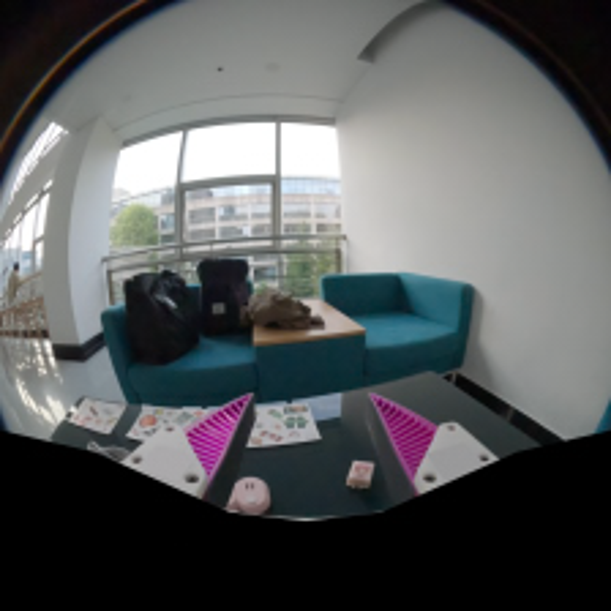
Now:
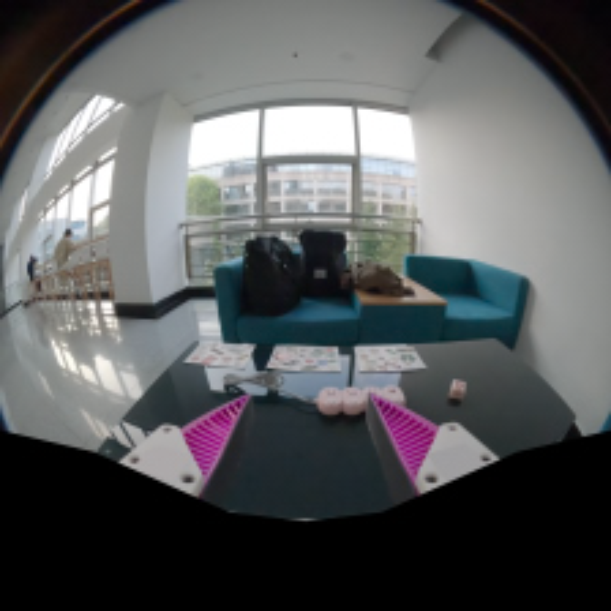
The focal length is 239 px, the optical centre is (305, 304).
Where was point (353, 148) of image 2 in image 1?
[273, 167]
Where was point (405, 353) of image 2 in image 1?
[294, 414]
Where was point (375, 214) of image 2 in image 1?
[296, 234]
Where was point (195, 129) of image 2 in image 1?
[121, 155]
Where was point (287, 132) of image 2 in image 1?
[208, 154]
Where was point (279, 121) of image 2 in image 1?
[201, 143]
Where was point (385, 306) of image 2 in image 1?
[284, 345]
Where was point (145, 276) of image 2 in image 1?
[72, 316]
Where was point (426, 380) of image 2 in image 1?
[316, 458]
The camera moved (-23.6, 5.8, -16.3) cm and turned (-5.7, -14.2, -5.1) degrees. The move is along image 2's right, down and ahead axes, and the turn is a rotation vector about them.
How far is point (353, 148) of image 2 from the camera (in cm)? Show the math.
In image 1: (273, 167)
Lens distortion: too large to triangulate
Estimated depth ≈ 278.9 cm
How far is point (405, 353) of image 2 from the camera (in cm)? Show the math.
In image 1: (294, 414)
Lens distortion: too large to triangulate
Estimated depth ≈ 72.2 cm
